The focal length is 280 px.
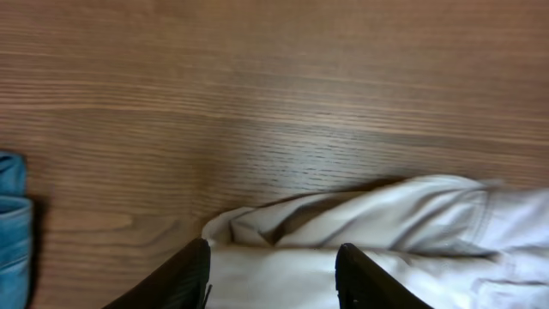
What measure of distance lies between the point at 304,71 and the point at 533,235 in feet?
0.786

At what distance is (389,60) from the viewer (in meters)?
0.255

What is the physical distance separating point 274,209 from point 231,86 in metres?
0.113

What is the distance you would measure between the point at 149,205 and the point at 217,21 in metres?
0.170

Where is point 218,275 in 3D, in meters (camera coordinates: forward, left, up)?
(0.211, 0.043, -0.091)

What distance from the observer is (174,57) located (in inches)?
9.54

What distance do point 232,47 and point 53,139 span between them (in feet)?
0.561

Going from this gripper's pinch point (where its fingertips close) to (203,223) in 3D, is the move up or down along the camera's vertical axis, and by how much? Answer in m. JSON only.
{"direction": "down", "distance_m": 0.024}

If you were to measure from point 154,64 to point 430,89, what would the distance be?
0.817 feet

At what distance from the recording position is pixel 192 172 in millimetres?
239

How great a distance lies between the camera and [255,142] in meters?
0.244

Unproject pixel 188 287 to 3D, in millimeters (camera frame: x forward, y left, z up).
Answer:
(74, 23, -35)

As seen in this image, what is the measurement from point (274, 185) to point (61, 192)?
0.179 meters

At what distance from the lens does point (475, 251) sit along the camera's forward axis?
0.751ft

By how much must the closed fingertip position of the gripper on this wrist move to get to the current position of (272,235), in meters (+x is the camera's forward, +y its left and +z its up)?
(0.145, 0.002, -0.035)

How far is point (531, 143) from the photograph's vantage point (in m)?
0.260

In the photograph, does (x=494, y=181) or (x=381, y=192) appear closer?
(x=381, y=192)

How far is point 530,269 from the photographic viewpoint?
22.9cm

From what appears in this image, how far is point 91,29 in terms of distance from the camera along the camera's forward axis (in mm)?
239

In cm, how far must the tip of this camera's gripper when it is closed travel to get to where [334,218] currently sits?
14.3

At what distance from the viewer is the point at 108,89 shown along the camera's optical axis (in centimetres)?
23.7

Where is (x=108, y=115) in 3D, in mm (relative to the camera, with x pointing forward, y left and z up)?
(236, 143, 34)

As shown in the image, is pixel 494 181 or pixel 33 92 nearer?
pixel 33 92

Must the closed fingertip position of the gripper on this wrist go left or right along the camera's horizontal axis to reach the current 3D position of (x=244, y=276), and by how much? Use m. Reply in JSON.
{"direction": "left", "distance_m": 0.023}

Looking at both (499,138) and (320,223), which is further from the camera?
(499,138)
